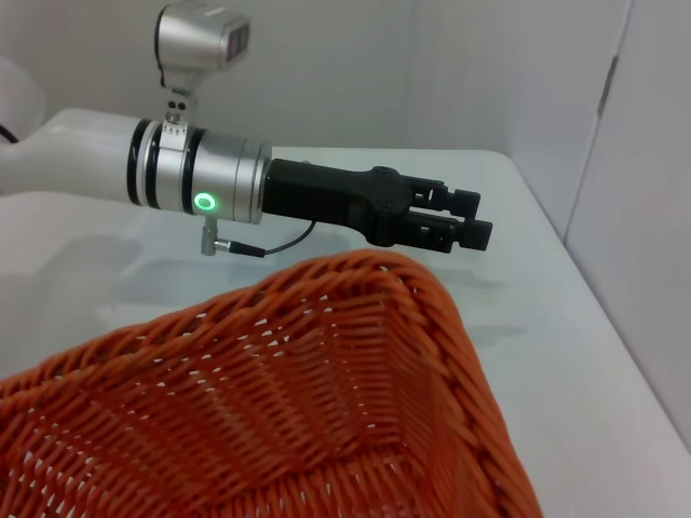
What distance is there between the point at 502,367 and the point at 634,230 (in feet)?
0.439

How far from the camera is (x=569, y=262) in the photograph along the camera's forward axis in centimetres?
55.3

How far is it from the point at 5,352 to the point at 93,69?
635 mm

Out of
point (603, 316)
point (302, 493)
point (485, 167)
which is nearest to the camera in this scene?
point (302, 493)

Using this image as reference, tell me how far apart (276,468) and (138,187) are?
0.196m

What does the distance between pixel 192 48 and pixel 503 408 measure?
28.3cm

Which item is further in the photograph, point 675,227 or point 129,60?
point 129,60

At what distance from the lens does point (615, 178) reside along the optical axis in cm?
48.5

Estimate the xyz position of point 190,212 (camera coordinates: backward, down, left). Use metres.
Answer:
(-0.437, -0.032, 0.108)

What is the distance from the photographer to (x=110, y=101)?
97.4 cm

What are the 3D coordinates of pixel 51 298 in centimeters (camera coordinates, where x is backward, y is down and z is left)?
(-47.5, 2.7, 21.7)

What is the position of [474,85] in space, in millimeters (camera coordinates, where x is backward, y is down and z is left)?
(-796, -212, -148)

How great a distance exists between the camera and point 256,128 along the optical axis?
96.5 cm

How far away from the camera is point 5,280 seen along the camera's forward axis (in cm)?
48.9

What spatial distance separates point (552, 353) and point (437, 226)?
0.130m

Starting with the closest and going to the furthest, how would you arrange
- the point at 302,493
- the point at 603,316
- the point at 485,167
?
the point at 302,493 < the point at 603,316 < the point at 485,167

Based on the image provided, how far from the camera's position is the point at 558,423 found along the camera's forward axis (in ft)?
1.337

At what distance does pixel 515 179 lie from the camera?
0.669 metres

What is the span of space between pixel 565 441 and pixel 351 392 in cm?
14.5

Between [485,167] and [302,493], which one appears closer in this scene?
[302,493]

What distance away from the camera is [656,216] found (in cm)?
43.2

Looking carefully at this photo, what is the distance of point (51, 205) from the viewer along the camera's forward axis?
1.890 feet

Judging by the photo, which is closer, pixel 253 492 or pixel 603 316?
pixel 253 492
